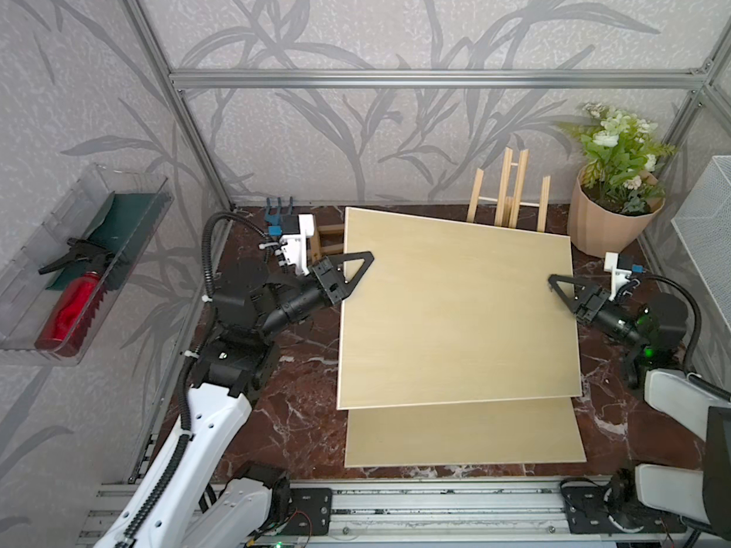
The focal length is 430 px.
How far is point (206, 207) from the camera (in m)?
1.185
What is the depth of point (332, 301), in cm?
58.6
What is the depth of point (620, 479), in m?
0.673
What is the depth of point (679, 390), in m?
0.576
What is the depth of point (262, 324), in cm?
53.6
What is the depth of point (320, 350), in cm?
95.0
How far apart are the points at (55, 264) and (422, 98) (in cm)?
77.2
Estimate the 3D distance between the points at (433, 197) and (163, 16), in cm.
76.7
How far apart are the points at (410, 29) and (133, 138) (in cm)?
61.2
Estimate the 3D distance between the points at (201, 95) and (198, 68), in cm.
6.7
